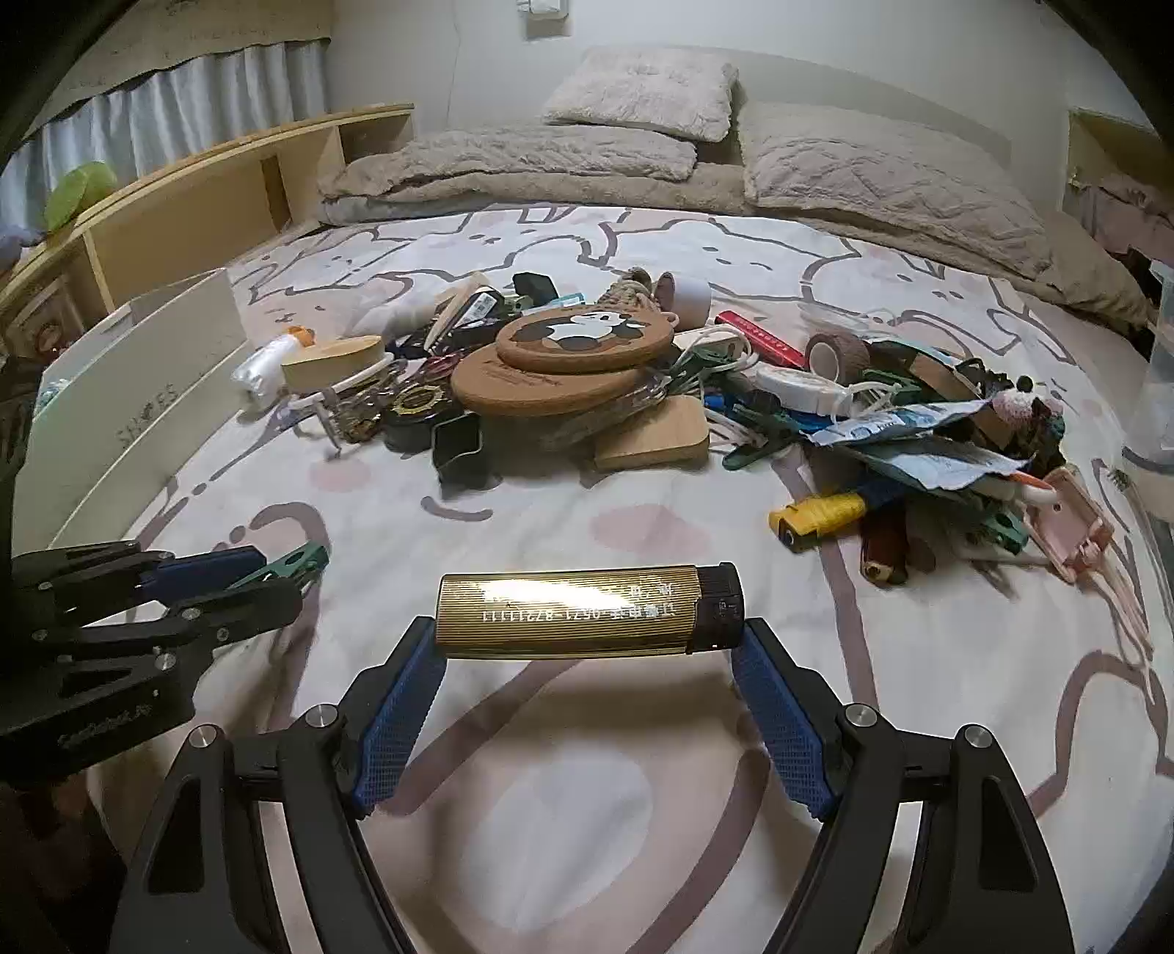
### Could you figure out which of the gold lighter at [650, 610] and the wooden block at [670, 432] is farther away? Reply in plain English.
Seen from the camera, of the gold lighter at [650, 610] and the wooden block at [670, 432] the further one is the wooden block.

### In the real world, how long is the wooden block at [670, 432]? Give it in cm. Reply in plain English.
The real-world length of the wooden block at [670, 432] comes to approximately 5.3 cm.

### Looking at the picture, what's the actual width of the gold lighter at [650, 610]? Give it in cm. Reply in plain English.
For the gold lighter at [650, 610], the width is 2.1 cm.

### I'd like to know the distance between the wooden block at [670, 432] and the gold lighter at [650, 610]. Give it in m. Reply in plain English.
From the wooden block at [670, 432] to the gold lighter at [650, 610] it is 0.118 m.

